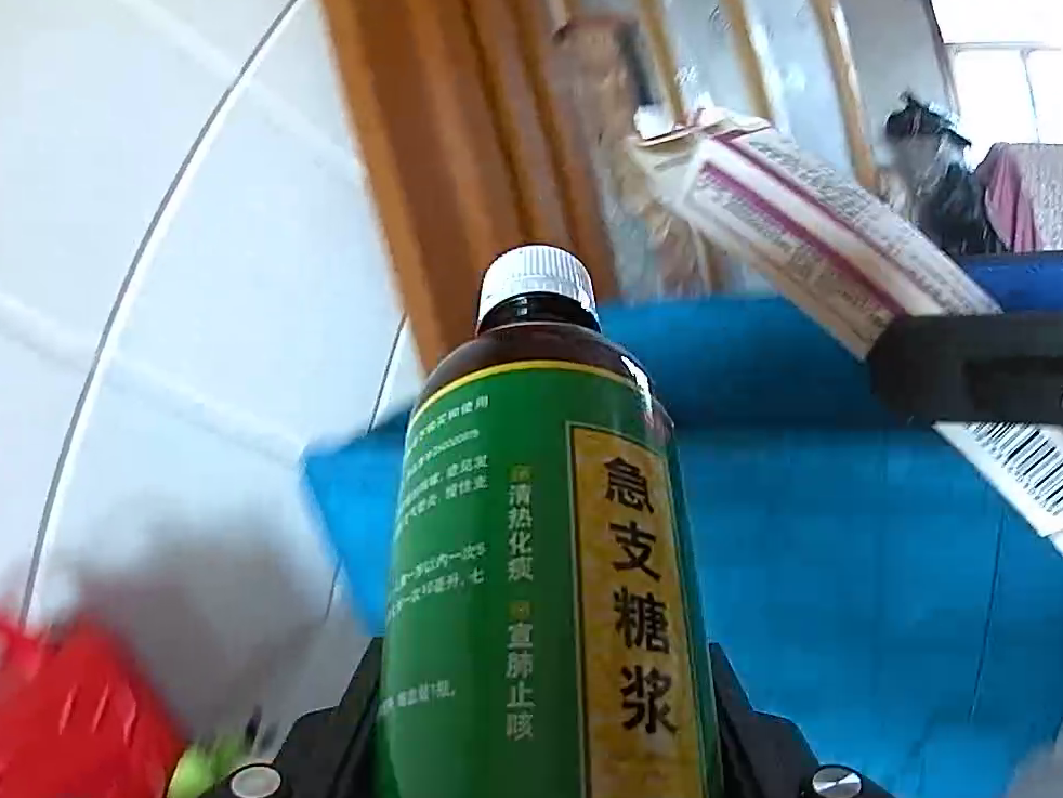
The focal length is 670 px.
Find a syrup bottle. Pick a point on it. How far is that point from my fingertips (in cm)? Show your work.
Where the fingertips would meet: at (537, 659), depth: about 13.1 cm
Syrup bottle: at (552, 674), depth: about 8.0 cm
Forward = object depth - fingertip depth = 8.0 - 13.1 = -5.1 cm
Right of the fingertips: about 0.2 cm
Down from the fingertips: about -1.1 cm
Distance = sqrt(forward^2 + right^2 + down^2) = sqrt((-5.1)^2 + 0.2^2 + (-1.1)^2) = 5.2 cm
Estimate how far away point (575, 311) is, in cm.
13.7
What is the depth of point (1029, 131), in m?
2.82
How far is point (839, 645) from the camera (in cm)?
32.7
